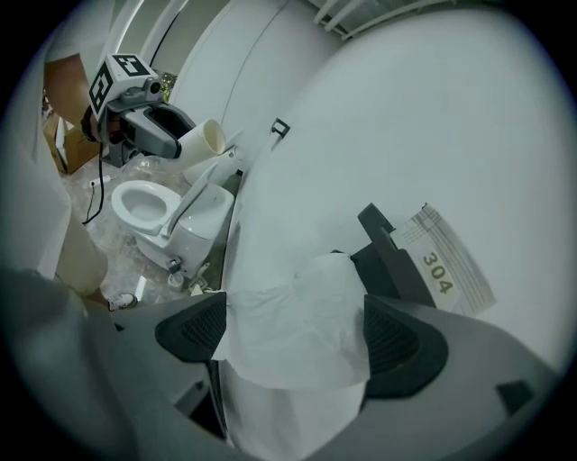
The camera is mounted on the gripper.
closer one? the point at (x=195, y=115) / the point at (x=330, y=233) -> the point at (x=330, y=233)
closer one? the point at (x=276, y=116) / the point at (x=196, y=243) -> the point at (x=196, y=243)
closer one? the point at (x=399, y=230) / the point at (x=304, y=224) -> the point at (x=399, y=230)
